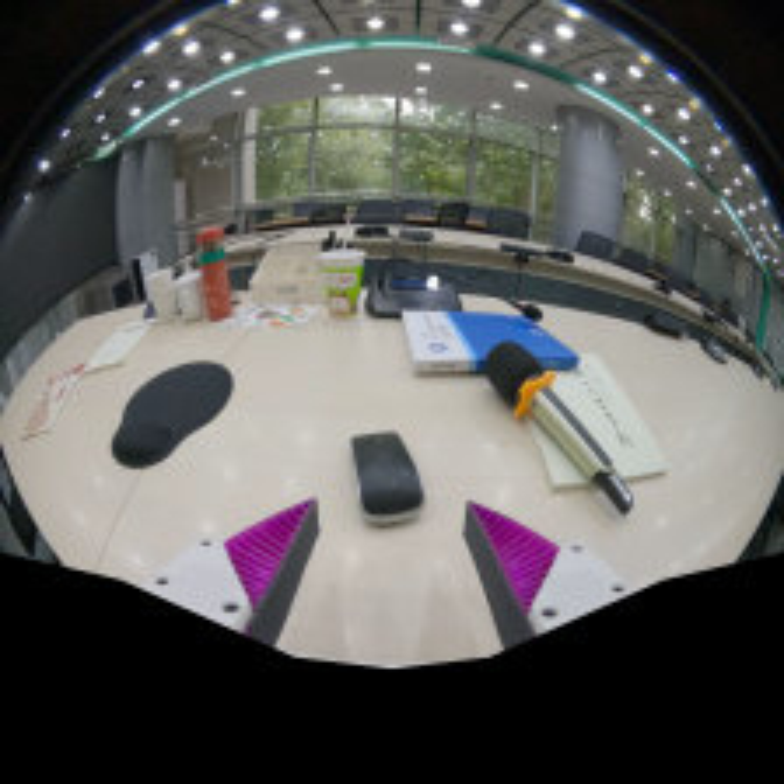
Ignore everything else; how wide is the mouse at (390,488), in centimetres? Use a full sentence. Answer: The mouse at (390,488) is roughly 5.4 cm across.
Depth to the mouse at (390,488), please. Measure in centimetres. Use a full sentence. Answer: Along the camera's viewing axis, the mouse at (390,488) is 25.6 cm out.
